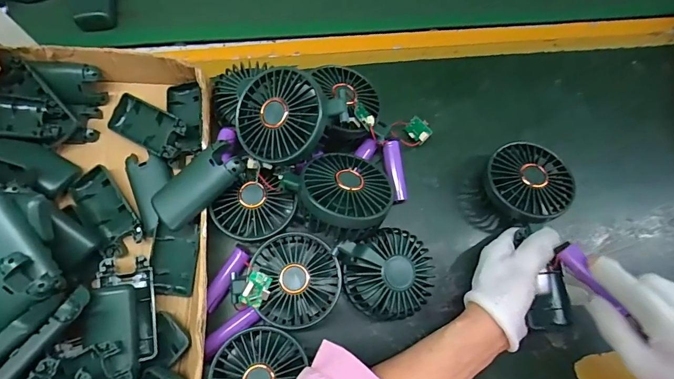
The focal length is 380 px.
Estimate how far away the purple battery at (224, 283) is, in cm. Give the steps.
Edges: (246, 251), (206, 309)
Actual size ≈ 6.9 cm
Apparent size = √((246 − 206)² + (309 − 251)²) = 70 px
Depth = focal length × actual size ÷ apparent size = 380 × 6.9 ÷ 70 = 37.5 cm
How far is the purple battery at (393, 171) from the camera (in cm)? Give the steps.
Edges: (389, 140), (399, 202)
Actual size ≈ 7.0 cm
Apparent size = √((399 − 389)² + (202 − 140)²) = 63 px
Depth = focal length × actual size ÷ apparent size = 380 × 7.0 ÷ 63 = 42.2 cm
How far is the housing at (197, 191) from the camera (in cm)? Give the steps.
Edges: (162, 223), (236, 156)
Actual size ≈ 9.3 cm
Apparent size = √((236 − 162)² + (223 − 156)²) = 100 px
Depth = focal length × actual size ÷ apparent size = 380 × 9.3 ÷ 100 = 35.3 cm
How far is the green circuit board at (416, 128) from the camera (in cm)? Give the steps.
Edges: (409, 121), (428, 138)
Actual size ≈ 2.9 cm
Apparent size = √((428 − 409)² + (138 − 121)²) = 25 px
Depth = focal length × actual size ÷ apparent size = 380 × 2.9 ÷ 25 = 44.1 cm
